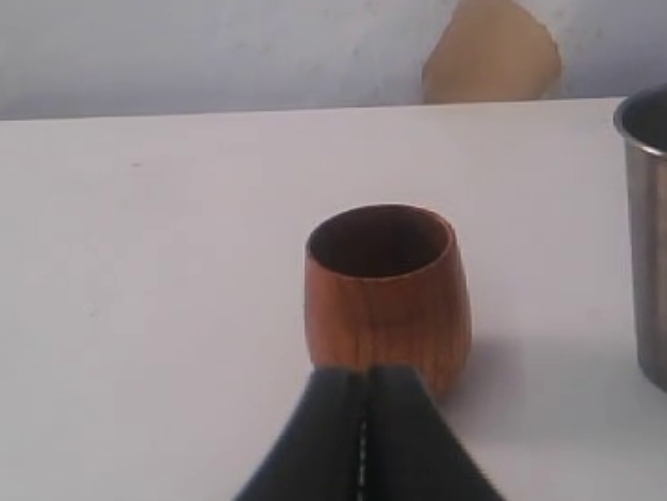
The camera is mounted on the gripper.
The range from the camera to the wooden cup at pixel 387,301 is 386 millimeters.
The camera is separated from point 569,192 by 596 millimeters.
Between point 270,158 and point 151,353, the more distant from the lens is point 270,158.
The z-distance from the camera to point 25,114 is 846 millimeters.
Straight-line distance, point 261,425 to the wooden cup at pixel 387,301: 88 millimeters.
The Euclidean distance from point 569,192 to point 25,114 measures 513 millimeters.
From the lens, point 93,64 is about 809 millimeters away.
The estimated depth of point 156,290 from the camera is 539 millimeters.
